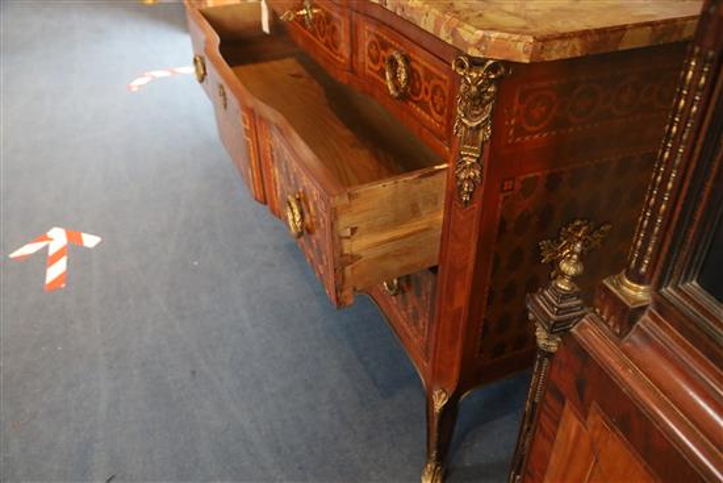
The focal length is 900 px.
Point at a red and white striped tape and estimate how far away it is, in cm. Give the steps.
Pixel: (55, 253)
Edge pixels: (13, 258), (93, 234)
Size in the image = sqrt((93 - 13)^2 + (258 - 234)^2) = 84 px
Actual size: about 27.6 cm
Depth = focal length * actual size / size in the image = 900 * 27.6 / 84 = 295.7 cm
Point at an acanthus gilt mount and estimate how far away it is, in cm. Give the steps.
Pixel: (473, 119)
Edge pixels: (466, 205), (480, 61)
Size in the image = sqrt((480 - 466)^2 + (205 - 61)^2) = 145 px
Actual size: about 24.4 cm
Depth = focal length * actual size / size in the image = 900 * 24.4 / 145 = 151.4 cm
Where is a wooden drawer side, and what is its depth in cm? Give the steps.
Pixel: (391, 228)
Edge pixels: (341, 298), (444, 166)
Size in the image = sqrt((444 - 341)^2 + (298 - 166)^2) = 167 px
Actual size: about 31.1 cm
Depth = focal length * actual size / size in the image = 900 * 31.1 / 167 = 167.6 cm
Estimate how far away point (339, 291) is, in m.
1.71
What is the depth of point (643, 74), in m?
1.60
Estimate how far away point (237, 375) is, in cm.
244.3
